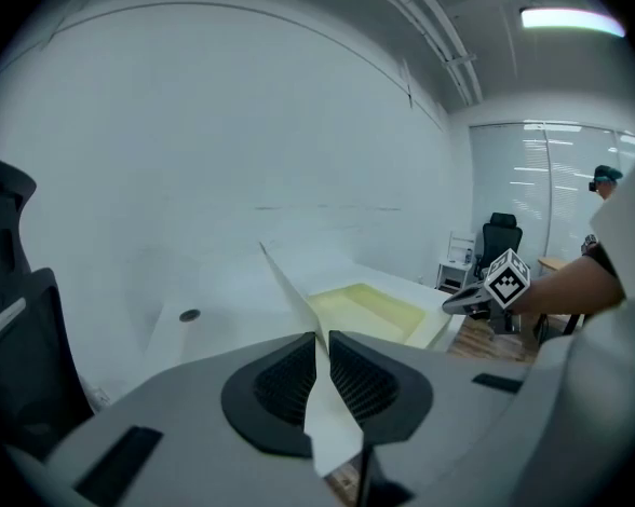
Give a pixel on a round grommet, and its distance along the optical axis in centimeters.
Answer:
(189, 315), 42 cm
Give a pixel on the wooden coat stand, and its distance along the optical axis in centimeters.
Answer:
There isn't a wooden coat stand in this view.
